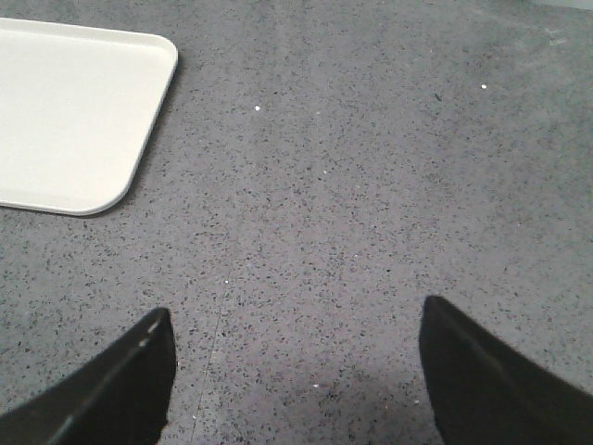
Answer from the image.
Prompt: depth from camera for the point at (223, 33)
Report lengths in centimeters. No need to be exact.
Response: 50 centimeters

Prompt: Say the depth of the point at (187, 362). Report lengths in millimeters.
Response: 304 millimeters

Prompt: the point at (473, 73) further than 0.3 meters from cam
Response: yes

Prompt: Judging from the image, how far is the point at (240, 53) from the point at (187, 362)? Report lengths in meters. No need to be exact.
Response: 0.32 meters

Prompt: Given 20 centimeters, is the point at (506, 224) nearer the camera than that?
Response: no

